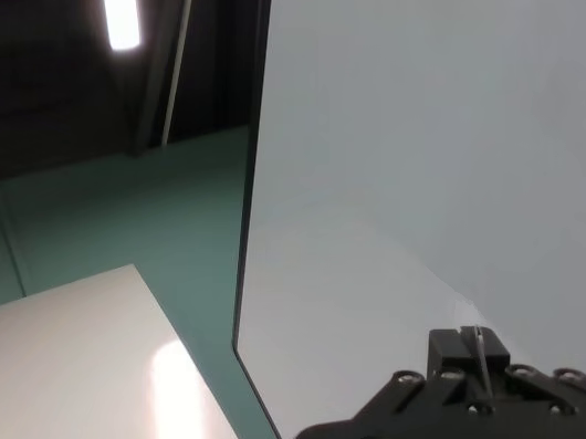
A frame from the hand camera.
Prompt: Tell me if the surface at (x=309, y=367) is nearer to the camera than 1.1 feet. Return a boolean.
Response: False

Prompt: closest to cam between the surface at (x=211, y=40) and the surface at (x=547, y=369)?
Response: The surface at (x=547, y=369).

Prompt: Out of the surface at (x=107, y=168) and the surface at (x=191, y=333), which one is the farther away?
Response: The surface at (x=107, y=168).

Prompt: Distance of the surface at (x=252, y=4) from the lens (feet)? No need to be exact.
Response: Roughly 7 feet.

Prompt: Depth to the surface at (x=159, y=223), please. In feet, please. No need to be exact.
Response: Roughly 6 feet.

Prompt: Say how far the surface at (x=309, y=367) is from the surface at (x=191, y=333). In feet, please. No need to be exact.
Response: Roughly 3 feet.

